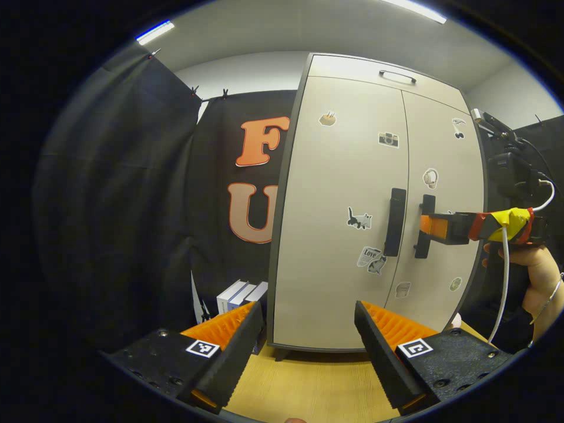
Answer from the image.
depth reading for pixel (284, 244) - 38.1 cm
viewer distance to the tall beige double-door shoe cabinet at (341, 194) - 36.0 cm
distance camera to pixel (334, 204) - 36.3 cm
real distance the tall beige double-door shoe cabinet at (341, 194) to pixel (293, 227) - 12.3 cm
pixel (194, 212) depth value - 97.9 cm
